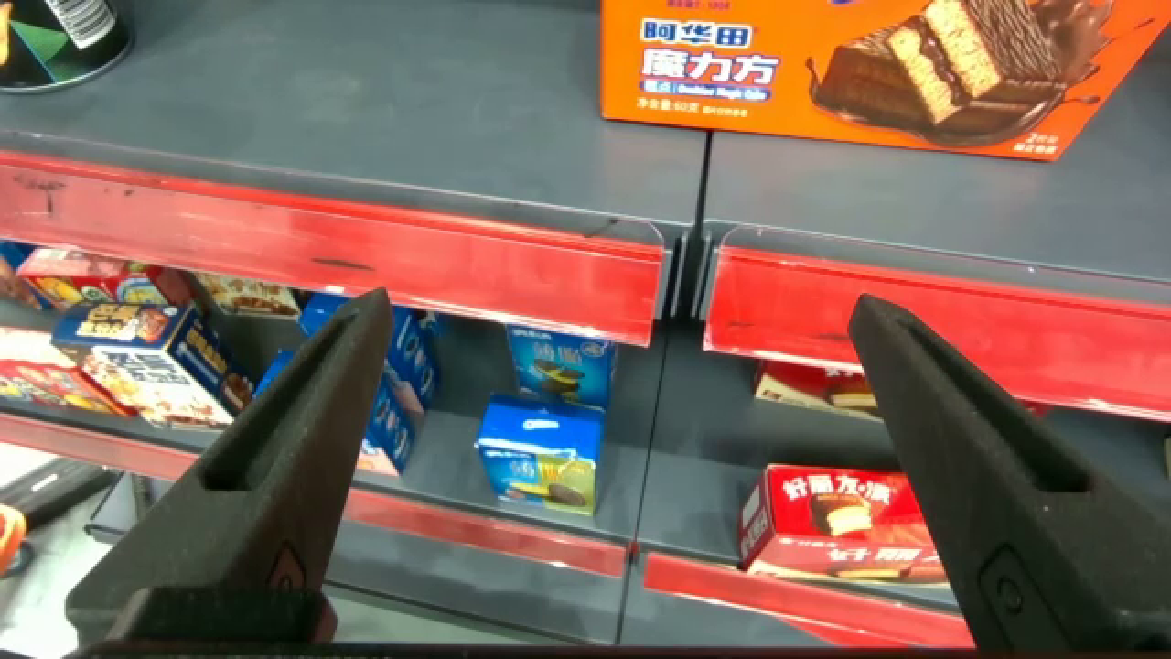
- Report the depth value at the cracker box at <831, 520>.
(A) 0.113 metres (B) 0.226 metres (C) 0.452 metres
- C
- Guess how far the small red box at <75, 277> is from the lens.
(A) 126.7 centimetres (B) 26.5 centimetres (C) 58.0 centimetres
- C
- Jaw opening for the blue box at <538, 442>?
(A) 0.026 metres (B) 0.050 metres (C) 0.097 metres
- C
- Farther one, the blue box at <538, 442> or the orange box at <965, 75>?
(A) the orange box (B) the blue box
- B
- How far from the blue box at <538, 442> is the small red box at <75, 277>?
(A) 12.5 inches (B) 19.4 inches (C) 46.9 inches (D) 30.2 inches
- B
